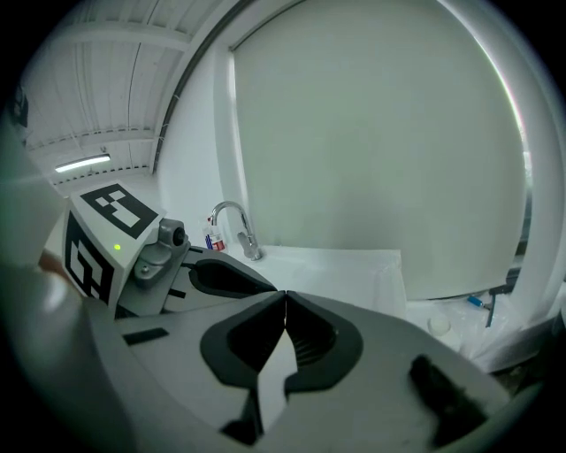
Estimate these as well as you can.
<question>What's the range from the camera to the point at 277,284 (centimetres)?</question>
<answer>About 37.7 cm from the camera.</answer>
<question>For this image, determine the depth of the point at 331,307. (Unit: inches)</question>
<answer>That's 2.9 in.</answer>
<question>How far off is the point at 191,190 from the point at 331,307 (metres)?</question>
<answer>About 1.278 m apart.</answer>
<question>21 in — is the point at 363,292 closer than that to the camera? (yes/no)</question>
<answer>yes</answer>
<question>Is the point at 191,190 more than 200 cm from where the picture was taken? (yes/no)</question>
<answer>no</answer>
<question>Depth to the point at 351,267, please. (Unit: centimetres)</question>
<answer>I'd estimate 35.9 cm.</answer>
